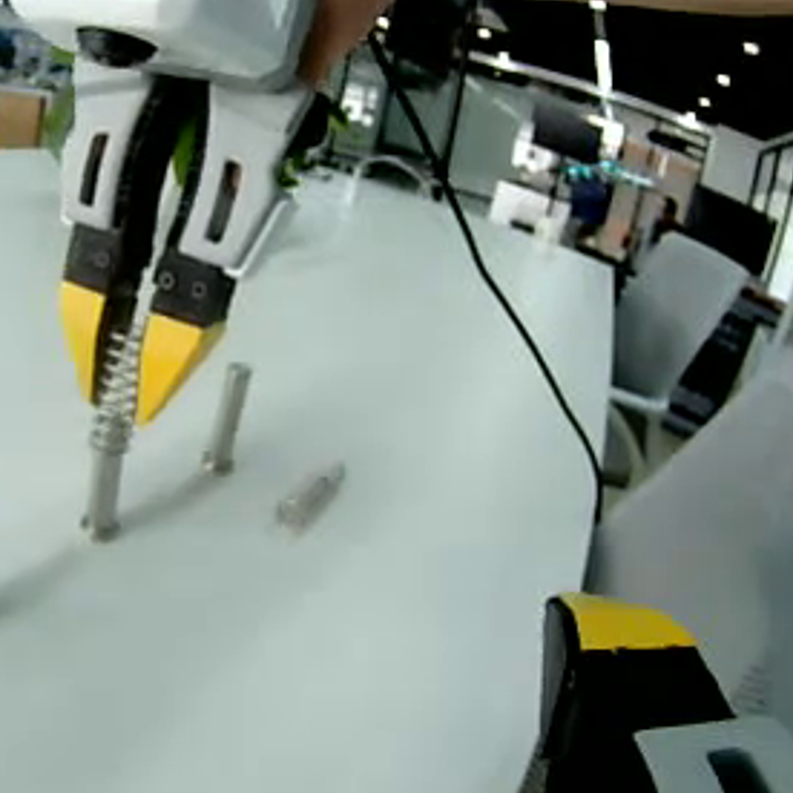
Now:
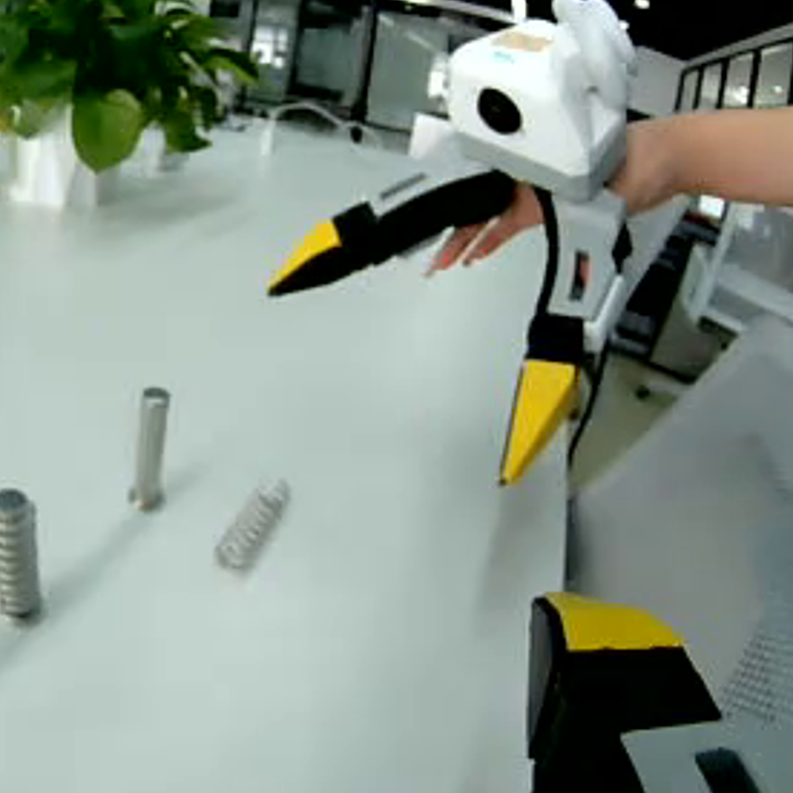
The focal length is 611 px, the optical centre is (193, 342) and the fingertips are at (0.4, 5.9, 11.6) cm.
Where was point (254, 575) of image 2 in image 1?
[306, 538]
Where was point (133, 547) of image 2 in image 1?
[197, 508]
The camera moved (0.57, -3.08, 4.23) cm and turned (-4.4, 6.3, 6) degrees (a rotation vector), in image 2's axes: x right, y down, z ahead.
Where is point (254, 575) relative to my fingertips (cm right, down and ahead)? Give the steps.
Same point in image 1: (306, 538)
Lens distortion: small
Without the rotation = (306, 538) rotated by (4.4, -6.3, -6) degrees = (253, 476)
Shift in y = 476 − 575 = -99 px
Pixels from centre = 476 − 342 = 134 px
Depth = (focal length × move down − pixels from centre × move ahead) / shift = (611 × (-3.08) − 134 × 4.23) / (-99) = (-1881.88 − 566.82) / (-99) = -2448.7 / (-99) = 24.7 cm
Right of the camera ≈ 2.6 cm
Down from the camera ≈ 10.0 cm
Offset = (right, down, depth) − fingertips = (2.6, 10.0, 24.7) − (0.4, 5.9, 11.6) = (2.2, 4.1, 13.1) cm
If I closed now, would that point be between the fingertips? no
